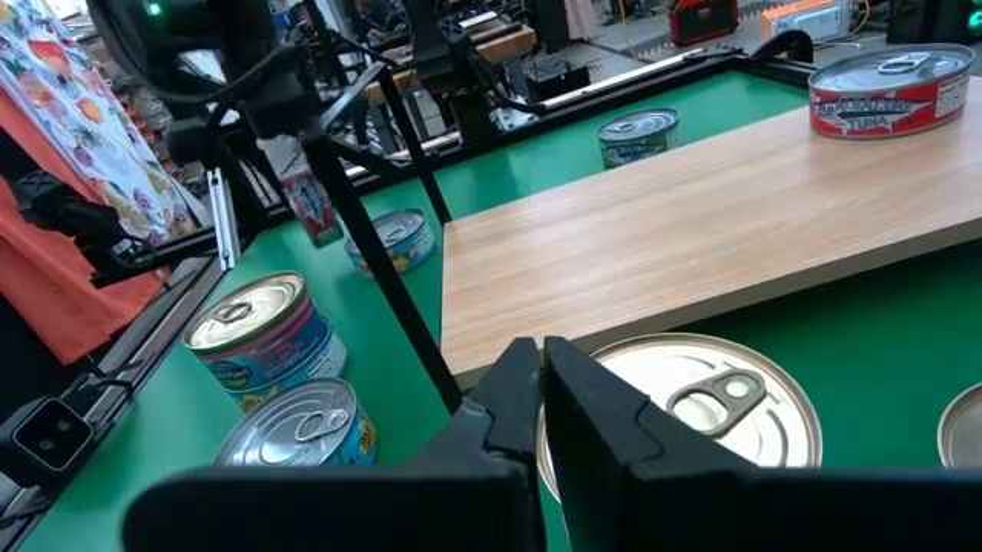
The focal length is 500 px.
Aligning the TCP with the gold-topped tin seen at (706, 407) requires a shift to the right.
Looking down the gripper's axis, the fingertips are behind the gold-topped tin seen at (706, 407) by 3.8cm.
